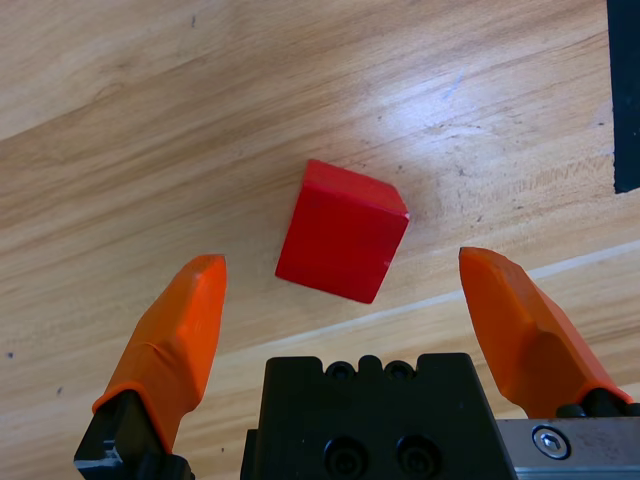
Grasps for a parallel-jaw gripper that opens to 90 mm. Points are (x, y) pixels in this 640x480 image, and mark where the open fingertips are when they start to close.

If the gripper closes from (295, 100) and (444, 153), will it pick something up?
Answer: No

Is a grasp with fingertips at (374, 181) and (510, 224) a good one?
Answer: No

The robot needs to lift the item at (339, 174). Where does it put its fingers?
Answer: [[268, 196], [406, 239]]

